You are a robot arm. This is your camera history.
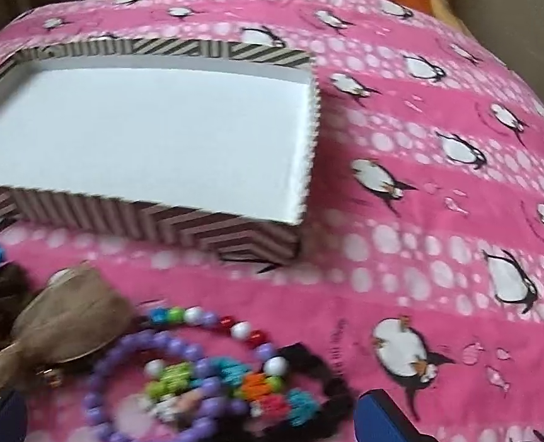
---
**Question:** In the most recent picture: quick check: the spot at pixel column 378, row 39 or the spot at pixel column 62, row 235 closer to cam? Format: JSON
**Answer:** {"result": "spot at pixel column 62, row 235"}

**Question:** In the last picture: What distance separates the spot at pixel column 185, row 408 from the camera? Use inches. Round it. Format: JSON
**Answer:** {"result_in": 6}

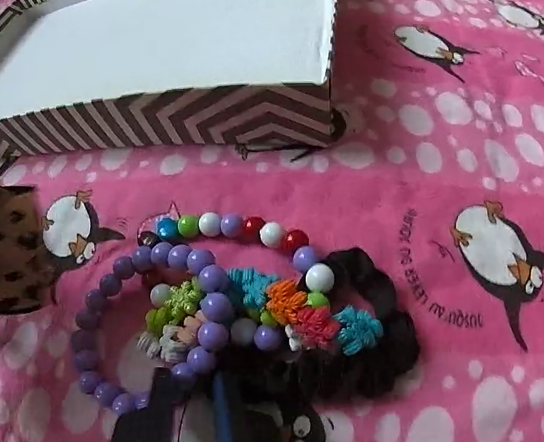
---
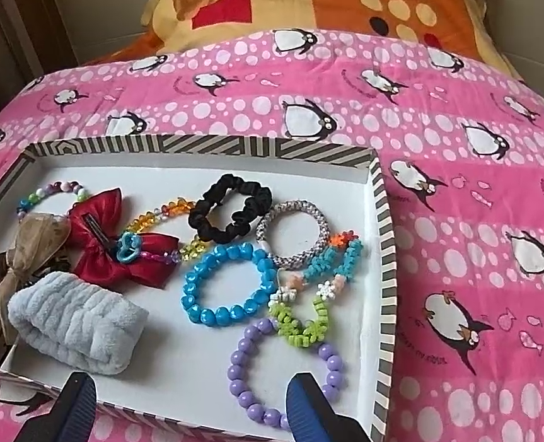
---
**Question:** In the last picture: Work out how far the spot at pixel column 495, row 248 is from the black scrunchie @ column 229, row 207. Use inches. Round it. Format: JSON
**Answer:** {"result_in": 9}

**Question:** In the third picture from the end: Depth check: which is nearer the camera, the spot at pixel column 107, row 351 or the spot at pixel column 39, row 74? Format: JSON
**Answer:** {"result": "spot at pixel column 107, row 351"}

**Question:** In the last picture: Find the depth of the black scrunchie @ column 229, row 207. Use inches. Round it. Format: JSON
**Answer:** {"result_in": 12}

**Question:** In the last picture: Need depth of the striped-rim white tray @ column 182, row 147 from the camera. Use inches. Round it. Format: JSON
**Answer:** {"result_in": 13}

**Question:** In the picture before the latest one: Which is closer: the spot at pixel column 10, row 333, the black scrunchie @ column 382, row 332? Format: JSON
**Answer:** {"result": "black scrunchie @ column 382, row 332"}

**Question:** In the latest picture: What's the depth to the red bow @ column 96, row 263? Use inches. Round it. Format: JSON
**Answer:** {"result_in": 10}

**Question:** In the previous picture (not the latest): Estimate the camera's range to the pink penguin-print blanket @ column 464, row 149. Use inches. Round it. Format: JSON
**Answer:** {"result_in": 6}

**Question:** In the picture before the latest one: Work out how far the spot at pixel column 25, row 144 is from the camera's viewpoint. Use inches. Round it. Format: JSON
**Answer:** {"result_in": 7}

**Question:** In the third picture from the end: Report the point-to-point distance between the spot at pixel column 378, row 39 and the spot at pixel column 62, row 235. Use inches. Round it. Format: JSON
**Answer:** {"result_in": 17}

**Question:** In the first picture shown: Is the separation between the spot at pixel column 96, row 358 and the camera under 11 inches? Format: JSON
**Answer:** {"result": true}

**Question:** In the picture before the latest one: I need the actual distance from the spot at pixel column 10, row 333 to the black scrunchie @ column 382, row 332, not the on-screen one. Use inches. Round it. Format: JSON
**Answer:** {"result_in": 6}

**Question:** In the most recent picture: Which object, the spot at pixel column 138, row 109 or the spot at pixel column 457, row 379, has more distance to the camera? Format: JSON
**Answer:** {"result": "spot at pixel column 138, row 109"}

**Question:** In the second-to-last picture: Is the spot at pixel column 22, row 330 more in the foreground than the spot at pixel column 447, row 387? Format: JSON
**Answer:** {"result": false}

